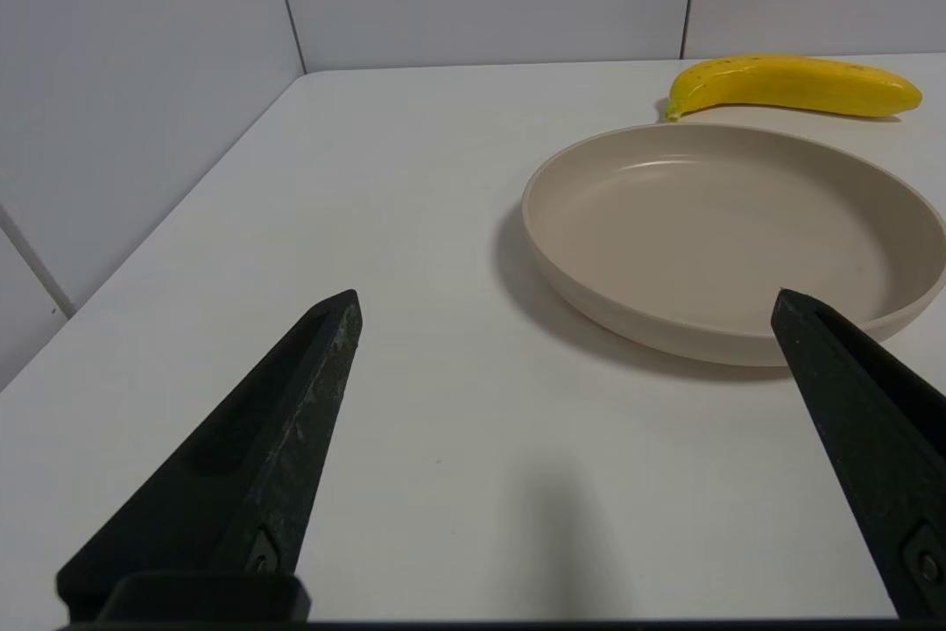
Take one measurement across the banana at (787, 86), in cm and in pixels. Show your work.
True size ≈ 18.4 cm
Opposite edges: (671, 87), (916, 86)
Size in the image = √((916 - 671)² + (87 - 86)²) = 245 px
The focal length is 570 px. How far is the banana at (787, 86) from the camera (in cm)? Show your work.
Distance from the camera = focal length · true size / size in the image = 570 · 18.4 / 245 = 42.8 cm
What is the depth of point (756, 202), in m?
0.346
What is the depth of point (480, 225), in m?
0.354
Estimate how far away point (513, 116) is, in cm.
48.5
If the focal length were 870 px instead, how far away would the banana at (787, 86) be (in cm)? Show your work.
Distance from the camera = focal length · true size / size in the image = 870 · 18.4 / 245 = 65.3 cm
